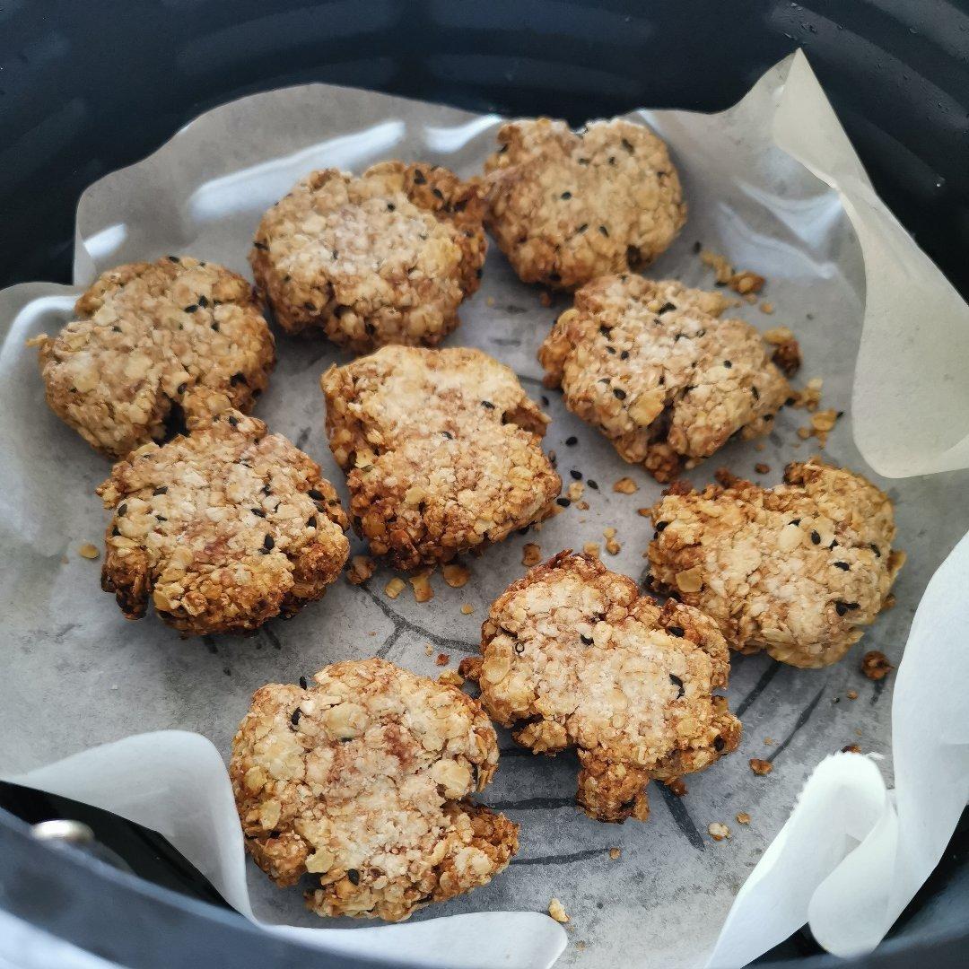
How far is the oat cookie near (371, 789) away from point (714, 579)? 9.1cm
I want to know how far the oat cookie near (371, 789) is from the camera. 33.6cm
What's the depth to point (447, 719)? 34.3cm
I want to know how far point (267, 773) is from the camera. 33.4cm
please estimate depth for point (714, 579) 36.5cm
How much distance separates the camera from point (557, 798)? 36.1cm
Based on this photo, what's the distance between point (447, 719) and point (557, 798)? 3.6cm
